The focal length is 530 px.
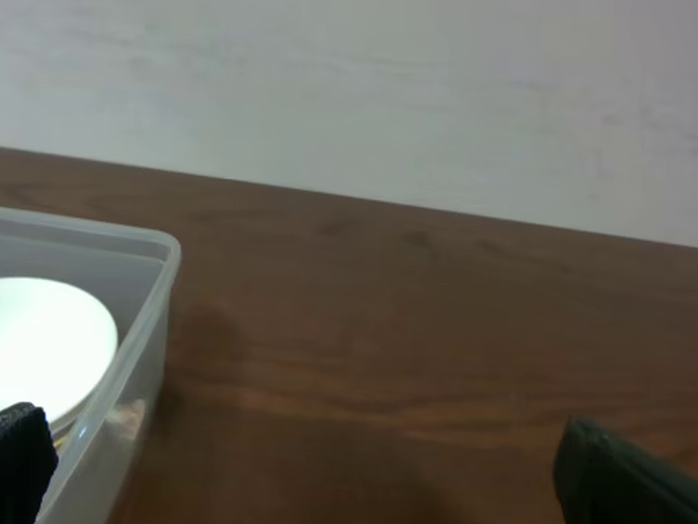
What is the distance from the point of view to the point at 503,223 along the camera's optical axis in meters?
0.625

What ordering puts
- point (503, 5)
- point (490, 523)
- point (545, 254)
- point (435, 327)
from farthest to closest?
point (545, 254) → point (503, 5) → point (435, 327) → point (490, 523)

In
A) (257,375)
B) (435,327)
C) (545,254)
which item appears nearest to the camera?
(257,375)

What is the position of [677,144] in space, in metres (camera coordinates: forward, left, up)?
(0.579, -0.338, 0.122)

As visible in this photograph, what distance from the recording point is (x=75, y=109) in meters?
0.551

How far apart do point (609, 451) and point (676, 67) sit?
1.887 feet

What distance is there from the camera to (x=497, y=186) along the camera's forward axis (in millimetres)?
600

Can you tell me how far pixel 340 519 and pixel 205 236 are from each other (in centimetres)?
30.2

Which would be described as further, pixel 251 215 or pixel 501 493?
pixel 251 215

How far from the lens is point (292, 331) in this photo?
395mm

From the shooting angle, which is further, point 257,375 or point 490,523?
point 257,375

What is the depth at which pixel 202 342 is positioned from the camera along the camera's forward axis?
0.368 meters

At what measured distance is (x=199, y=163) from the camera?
0.581 meters

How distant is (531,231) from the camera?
2.014ft

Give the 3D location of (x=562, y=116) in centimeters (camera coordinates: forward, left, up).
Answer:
(56.1, -21.6, 14.9)

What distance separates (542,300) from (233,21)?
39.1cm

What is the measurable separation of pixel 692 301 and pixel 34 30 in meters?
0.703

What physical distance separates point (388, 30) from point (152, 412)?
40.7cm

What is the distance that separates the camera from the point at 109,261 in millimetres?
285

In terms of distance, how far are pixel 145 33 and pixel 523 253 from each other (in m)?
0.445

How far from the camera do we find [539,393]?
38.3 centimetres

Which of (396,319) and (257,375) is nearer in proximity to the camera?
(257,375)

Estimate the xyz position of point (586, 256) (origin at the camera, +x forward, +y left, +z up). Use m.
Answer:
(0.582, -0.248, 0.006)
